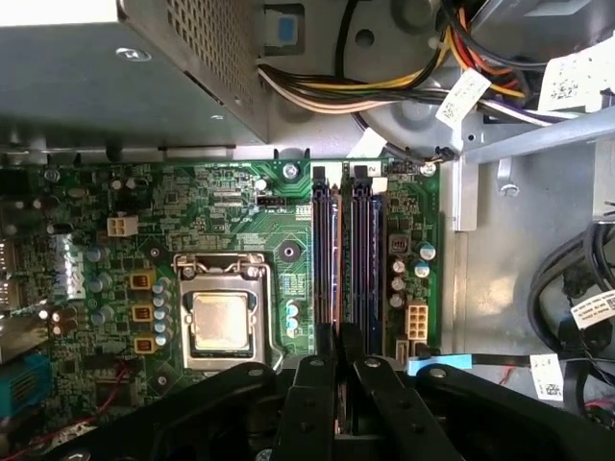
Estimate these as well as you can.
Where along the depth axis is the white sticker at (548, 376), counting from the camera?
A) 19.1 cm
B) 27.7 cm
A
longest dimension the white sticker at (548, 376)
A) 3.2 cm
B) 2.2 cm
C) 7.1 cm
D) 4.8 cm
B
